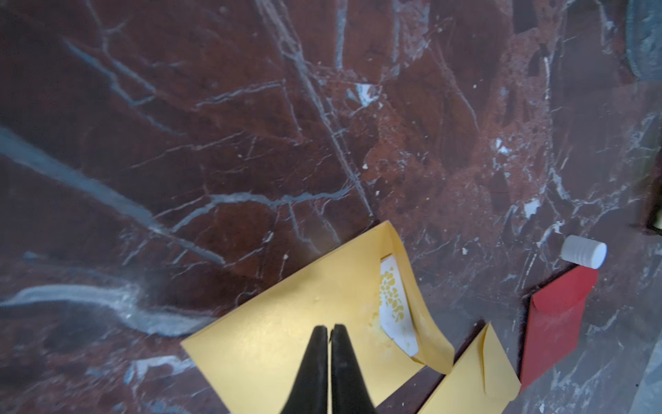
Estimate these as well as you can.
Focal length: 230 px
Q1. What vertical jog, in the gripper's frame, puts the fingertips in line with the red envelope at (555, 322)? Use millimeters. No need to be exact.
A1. Down 114 mm

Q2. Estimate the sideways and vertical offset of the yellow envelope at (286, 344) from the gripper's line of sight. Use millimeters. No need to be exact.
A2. Left 22 mm and down 24 mm

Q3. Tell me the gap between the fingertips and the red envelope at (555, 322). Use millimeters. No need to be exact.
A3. 271 mm

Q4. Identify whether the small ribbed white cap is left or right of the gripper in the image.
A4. Right

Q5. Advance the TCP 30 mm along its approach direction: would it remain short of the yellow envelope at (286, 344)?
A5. No

